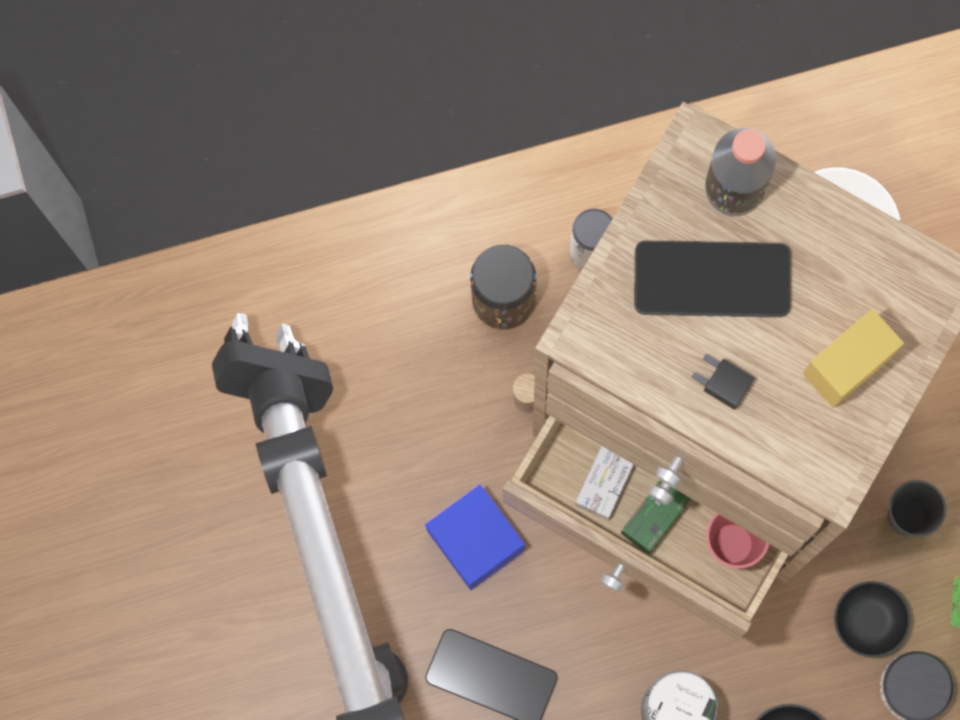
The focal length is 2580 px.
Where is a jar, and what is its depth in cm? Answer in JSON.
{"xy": [503, 286], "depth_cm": 307.8}
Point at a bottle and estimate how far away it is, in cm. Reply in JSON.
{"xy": [740, 171], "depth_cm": 249.5}
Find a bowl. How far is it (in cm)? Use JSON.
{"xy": [872, 619], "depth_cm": 314.8}
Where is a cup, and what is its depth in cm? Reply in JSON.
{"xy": [916, 509], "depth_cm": 317.1}
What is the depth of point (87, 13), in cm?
421.1
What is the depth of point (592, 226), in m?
3.11
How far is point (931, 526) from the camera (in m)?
3.12
